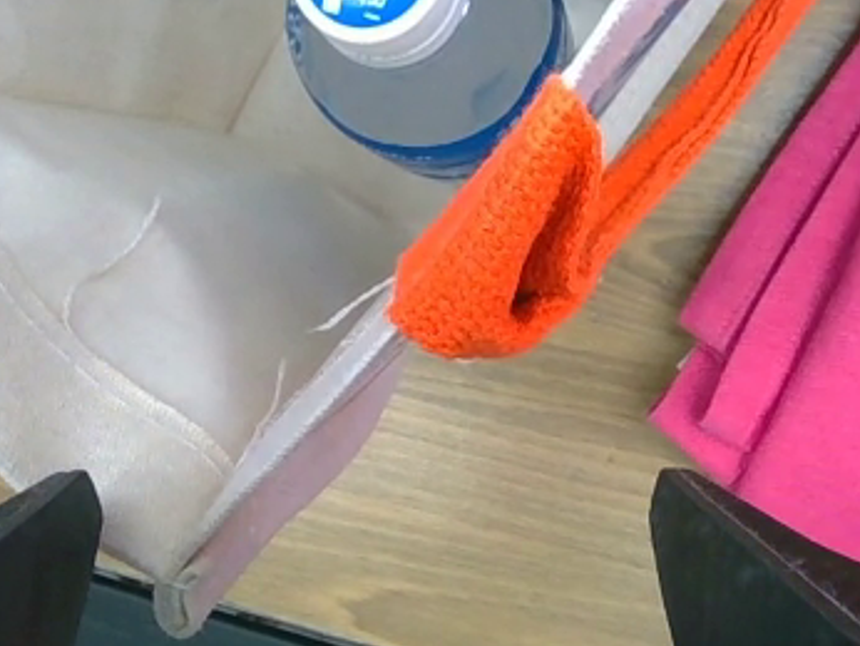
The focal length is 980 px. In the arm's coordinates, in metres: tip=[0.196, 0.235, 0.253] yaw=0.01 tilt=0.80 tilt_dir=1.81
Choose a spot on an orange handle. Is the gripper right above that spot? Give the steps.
Orange handle: pixel (528, 252)
Where the gripper would land: (535, 360)
Gap right in the picture ≈ 0.024 m
Gap up in the picture ≈ 0.037 m
Picture right, in the arm's axes = (cos(yaw), sin(yaw)) = (cos(0.01), sin(0.01)) = (1.000, 0.010)
Picture up, in the arm's axes = (-sin(yaw), cos(yaw)) = (-0.010, 1.000)
Move = gap right × picture right + gap up × picture up = 0.024 × (1.000, 0.010) + 0.037 × (-0.010, 1.000) = (0.024, 0.037) m
New position = tip + move = (0.196, 0.235) + (0.024, 0.037) = (0.220, 0.272) m
Distance to move = √(0.024² + 0.037²) = 0.044 m
Lined up (within 0.02 m)? 0.044 ≥ 0.02, so no
